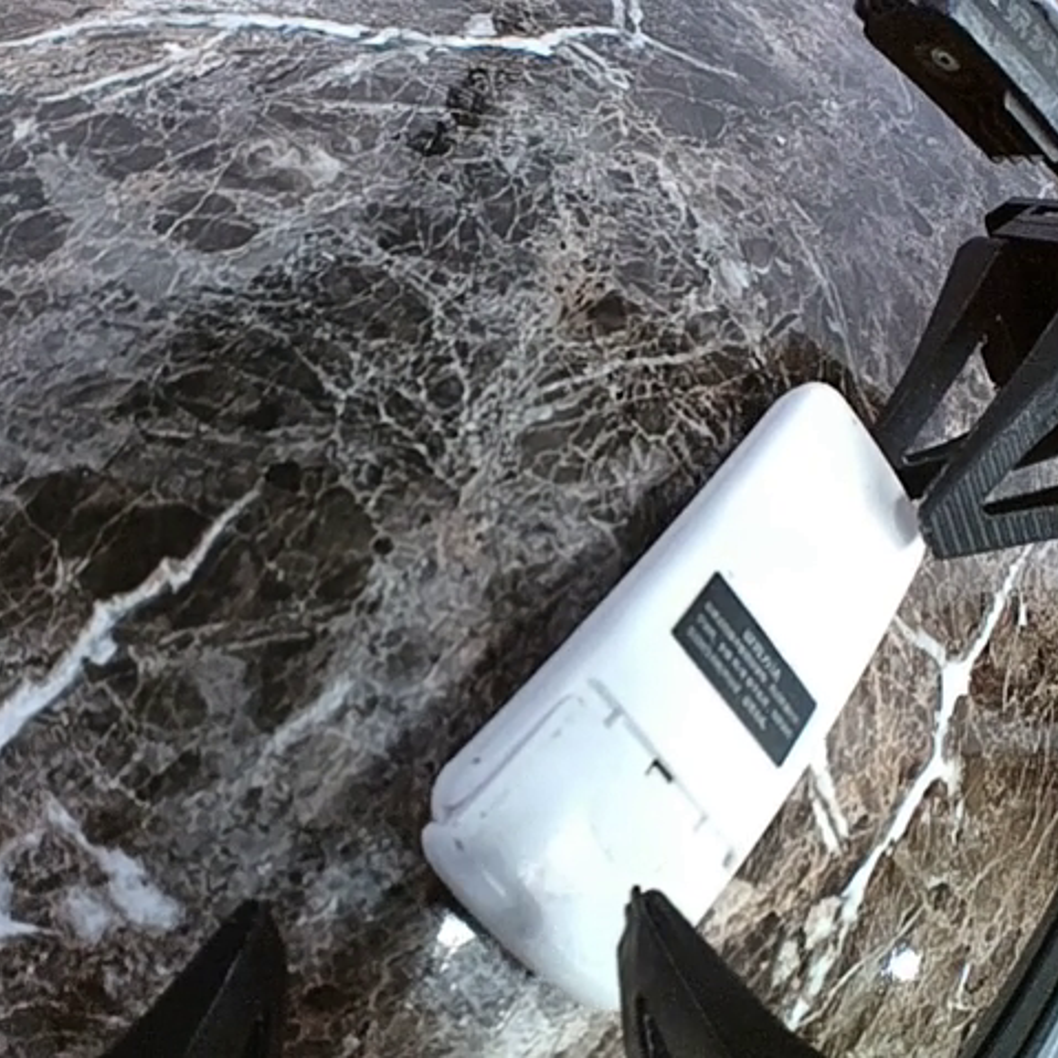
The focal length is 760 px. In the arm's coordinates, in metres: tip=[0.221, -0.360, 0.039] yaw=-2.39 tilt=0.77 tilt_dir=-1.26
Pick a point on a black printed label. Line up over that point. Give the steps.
Black printed label: pixel (727, 643)
Where the gripper would land: (390, 893)
Error right in the image ≈ 0.058 m
Error up in the image ≈ 0.042 m
Image right, in the arm's axes = (cos(yaw), sin(yaw)) = (cos(-2.39), sin(-2.39)) = (-0.731, -0.683)
Image up, in the arm's axes = (-sin(yaw), cos(yaw)) = (0.683, -0.731)
Move = error right · image right + error up · image up = 0.058 · (-0.731, -0.683) + 0.042 · (0.683, -0.731) = (-0.014, -0.070) m
Target = tip + move = (0.221, -0.360) + (-0.014, -0.070) = (0.207, -0.430) m
Distance to move = √((-0.014)² + (-0.070)²) = 0.071 m
Lined up before the move (within 0.02 m)? 0.071 ≥ 0.02, so no
